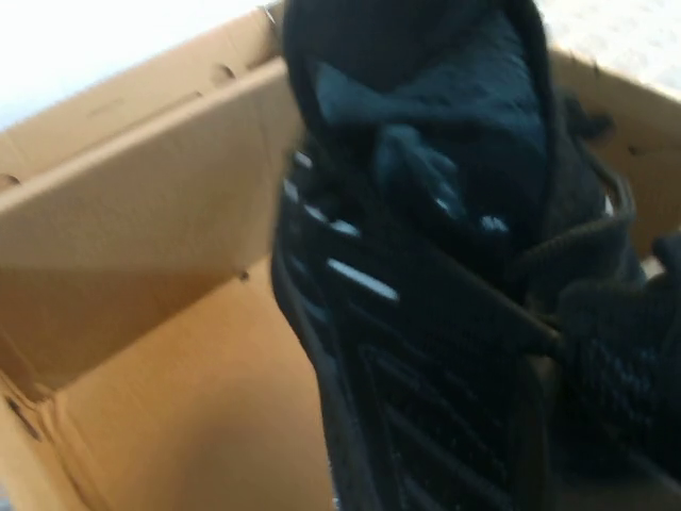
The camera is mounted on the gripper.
Prompt: What's the range from the camera to the spot at pixel x=104, y=23? Use cm. Round it.
Response: 49

Prompt: Tell me the distance between the camera and the spot at pixel x=59, y=459. Use cm. Round it.
Response: 34

Prompt: the depth at the spot at pixel x=222, y=224? Use cm. Round it.
Response: 39

